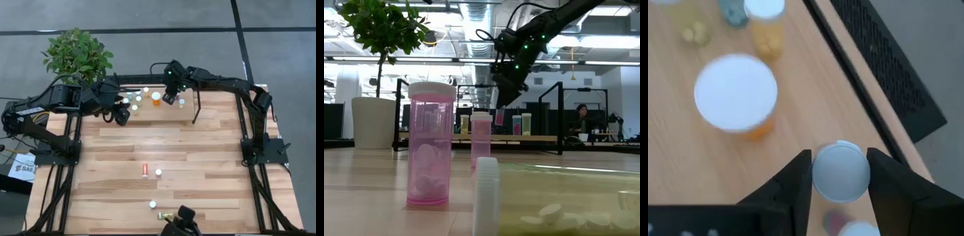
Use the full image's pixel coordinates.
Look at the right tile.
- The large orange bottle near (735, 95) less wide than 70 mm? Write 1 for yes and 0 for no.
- 1
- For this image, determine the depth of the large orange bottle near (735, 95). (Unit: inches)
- About 4.8 in
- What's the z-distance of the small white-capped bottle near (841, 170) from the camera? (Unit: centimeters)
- About 9.9 cm
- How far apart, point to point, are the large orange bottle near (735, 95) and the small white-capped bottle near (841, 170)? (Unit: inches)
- About 2.7 in
